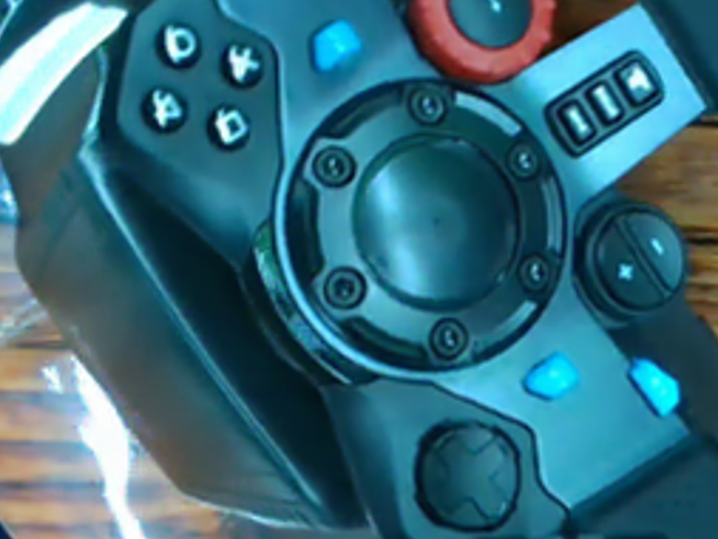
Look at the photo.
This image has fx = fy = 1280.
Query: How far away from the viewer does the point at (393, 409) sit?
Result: Roughly 12 in.
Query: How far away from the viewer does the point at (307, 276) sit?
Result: Roughly 12 in.
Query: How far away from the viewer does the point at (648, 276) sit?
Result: Roughly 13 in.
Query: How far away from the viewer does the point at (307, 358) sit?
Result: Roughly 12 in.
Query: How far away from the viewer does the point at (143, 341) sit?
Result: Roughly 15 in.
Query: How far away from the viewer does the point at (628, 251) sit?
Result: Roughly 13 in.
